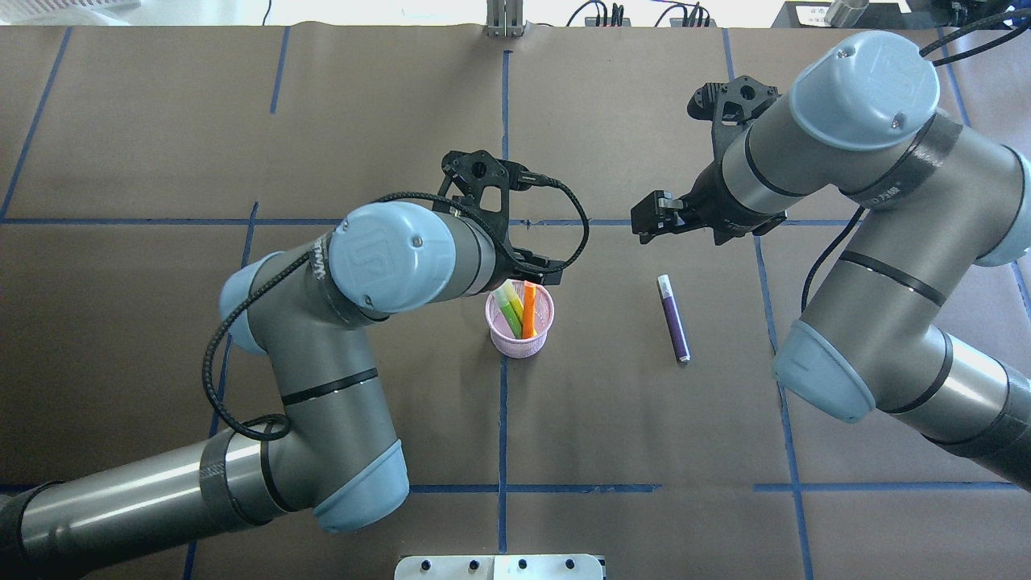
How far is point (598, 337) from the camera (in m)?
0.83
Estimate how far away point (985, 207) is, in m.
0.37
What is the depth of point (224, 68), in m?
1.00
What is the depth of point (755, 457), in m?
0.77
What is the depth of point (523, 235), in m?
0.89
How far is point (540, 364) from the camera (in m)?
0.82
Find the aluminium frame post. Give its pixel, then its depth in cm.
(504, 18), 99.2 cm
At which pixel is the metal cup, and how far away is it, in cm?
(842, 14), 107.5 cm
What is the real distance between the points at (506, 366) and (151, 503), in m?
0.47
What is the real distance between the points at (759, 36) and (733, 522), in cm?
83.9
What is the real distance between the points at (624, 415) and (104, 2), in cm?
132.4
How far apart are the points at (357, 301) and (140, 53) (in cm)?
94.7
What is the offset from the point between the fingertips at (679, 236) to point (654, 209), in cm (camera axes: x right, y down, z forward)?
-5.4, -1.7, -10.4
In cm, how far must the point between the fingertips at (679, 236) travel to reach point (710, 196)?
15.6
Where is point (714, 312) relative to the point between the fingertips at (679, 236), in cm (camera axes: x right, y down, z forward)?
10.7, 9.8, 18.8
